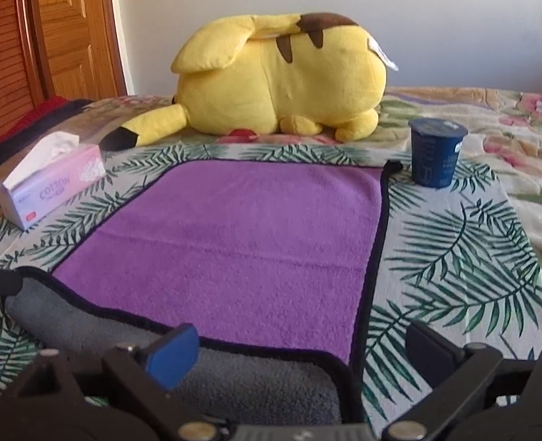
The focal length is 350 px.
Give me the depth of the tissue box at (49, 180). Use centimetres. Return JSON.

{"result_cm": 40.8}

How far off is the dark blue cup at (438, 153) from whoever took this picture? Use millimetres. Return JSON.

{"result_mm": 346}

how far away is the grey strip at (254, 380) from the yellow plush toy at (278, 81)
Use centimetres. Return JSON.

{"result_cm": 51.1}

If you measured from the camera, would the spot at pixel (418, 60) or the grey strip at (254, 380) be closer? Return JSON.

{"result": "grey strip at (254, 380)"}

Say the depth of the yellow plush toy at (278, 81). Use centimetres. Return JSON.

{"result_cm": 57.3}

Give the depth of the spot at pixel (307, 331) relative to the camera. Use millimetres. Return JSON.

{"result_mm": 219}

